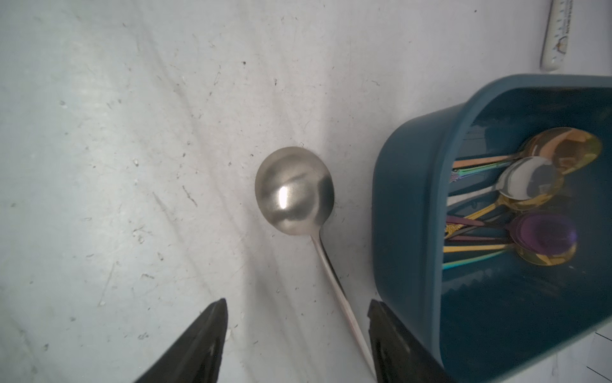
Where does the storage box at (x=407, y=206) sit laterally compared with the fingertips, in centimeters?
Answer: Approximately 6.2 centimeters right.
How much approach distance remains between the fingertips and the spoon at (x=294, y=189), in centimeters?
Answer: 6.5 centimeters forward.
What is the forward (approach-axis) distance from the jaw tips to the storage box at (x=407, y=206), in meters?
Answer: Still 0.044 meters.
